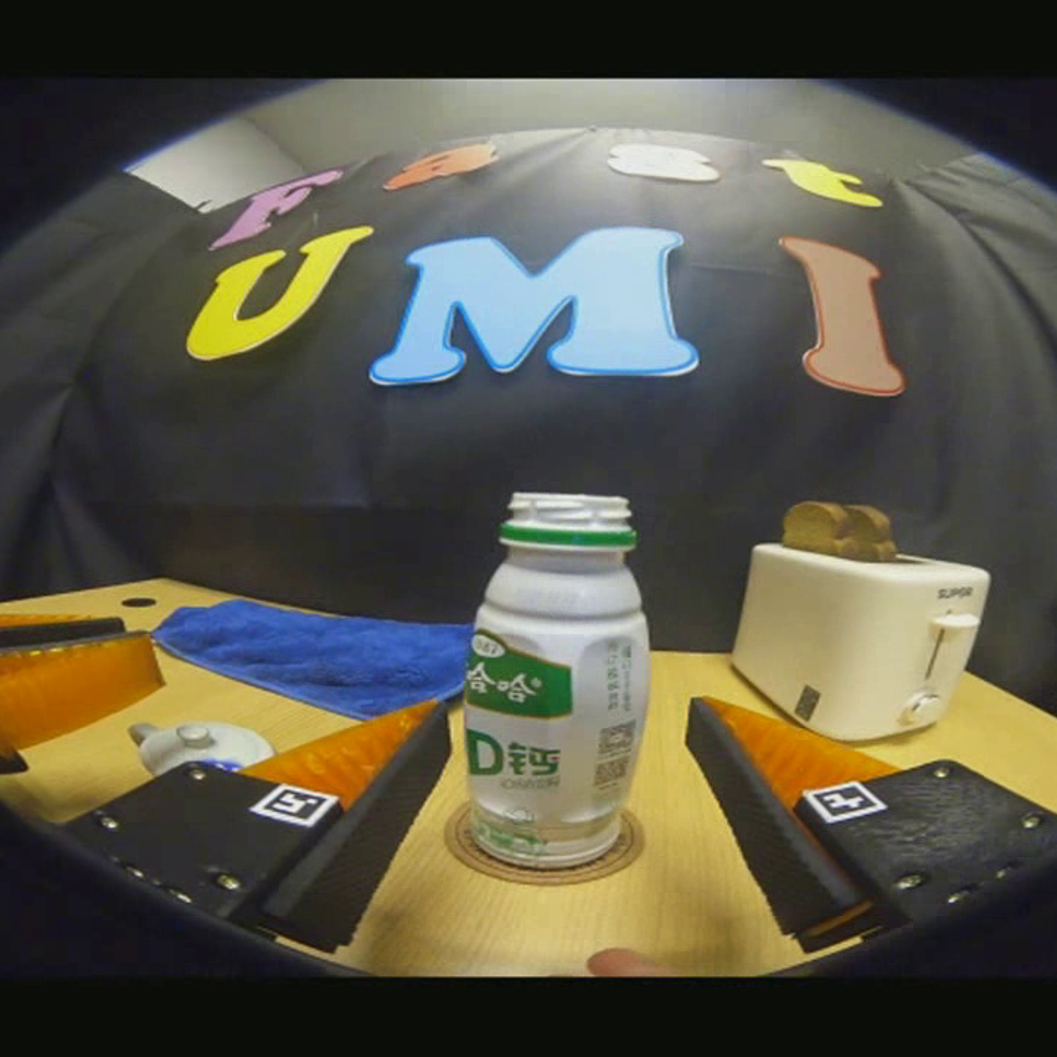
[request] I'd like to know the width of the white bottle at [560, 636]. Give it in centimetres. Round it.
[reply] Approximately 6 centimetres
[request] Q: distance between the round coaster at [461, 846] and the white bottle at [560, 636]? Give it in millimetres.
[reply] Approximately 140 millimetres
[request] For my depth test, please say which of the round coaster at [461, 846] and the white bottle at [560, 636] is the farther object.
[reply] The round coaster
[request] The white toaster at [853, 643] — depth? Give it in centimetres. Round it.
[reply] Approximately 23 centimetres
